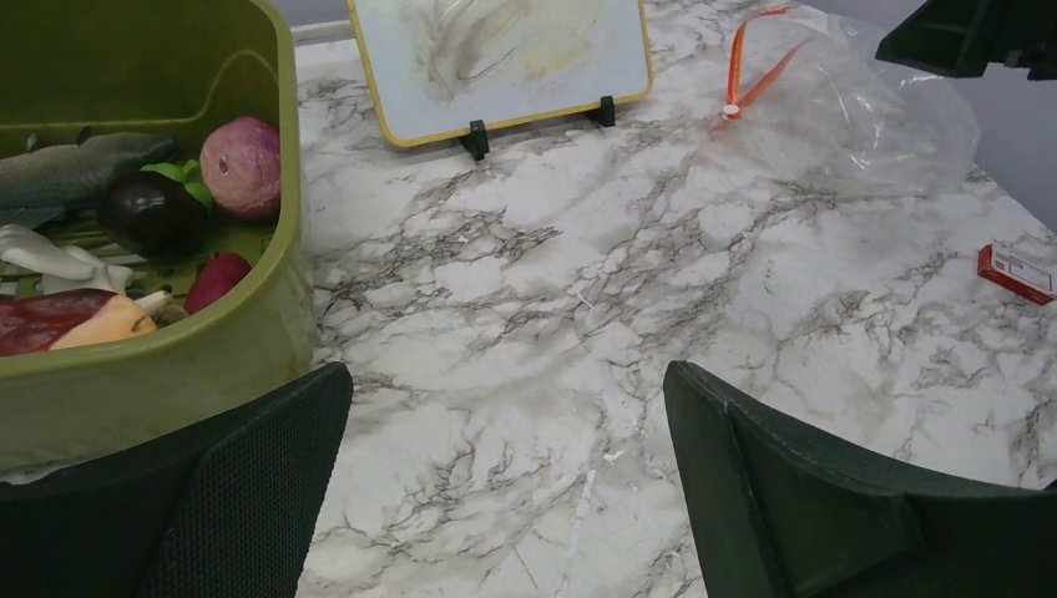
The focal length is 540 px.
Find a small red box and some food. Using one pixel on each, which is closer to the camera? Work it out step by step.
Small red box: pixel (1004, 268), depth ≈ 54.9 cm
Food: pixel (239, 150), depth ≈ 38.0 cm
Depths: 38.0 < 54.9
Closer: food
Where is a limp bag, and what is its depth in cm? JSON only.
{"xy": [853, 123], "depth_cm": 66.1}
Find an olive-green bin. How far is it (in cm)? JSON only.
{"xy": [166, 67], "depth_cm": 38.1}
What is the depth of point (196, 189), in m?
0.378
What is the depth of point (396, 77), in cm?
47.7
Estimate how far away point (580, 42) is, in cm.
54.1
